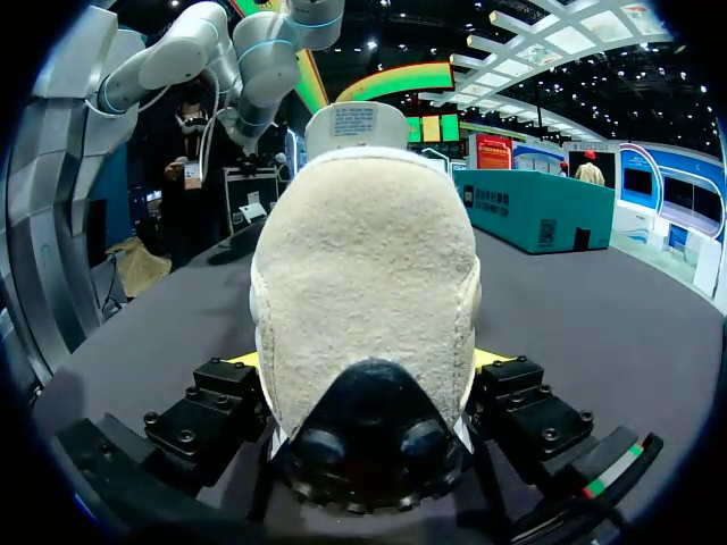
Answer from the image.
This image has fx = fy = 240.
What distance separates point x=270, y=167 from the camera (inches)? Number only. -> 94.6
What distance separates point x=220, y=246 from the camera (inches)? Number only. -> 18.1
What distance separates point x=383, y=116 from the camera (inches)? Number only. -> 5.9
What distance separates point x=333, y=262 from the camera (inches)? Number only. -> 2.4
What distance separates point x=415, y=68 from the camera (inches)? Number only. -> 219.9
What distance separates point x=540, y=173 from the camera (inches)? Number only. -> 11.6
